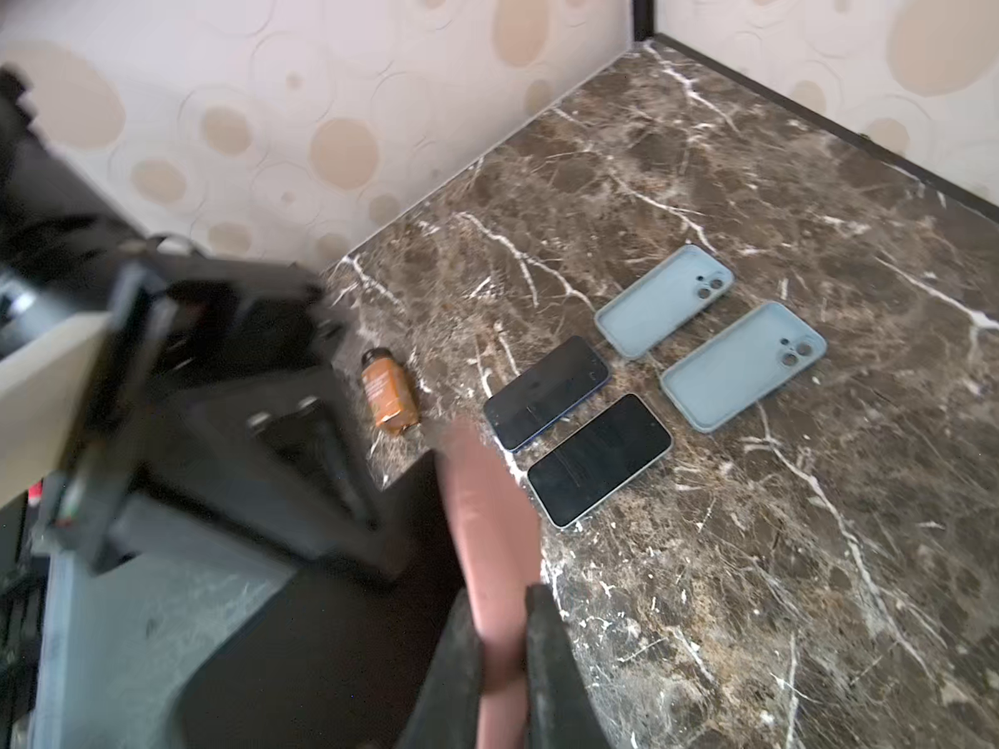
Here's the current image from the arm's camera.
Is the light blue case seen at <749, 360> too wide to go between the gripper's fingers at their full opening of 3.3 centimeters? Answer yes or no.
yes
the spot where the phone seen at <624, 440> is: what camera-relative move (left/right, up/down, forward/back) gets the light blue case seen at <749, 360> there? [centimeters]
left: 13.1 centimeters, down: 7.9 centimeters and back: 0.1 centimeters
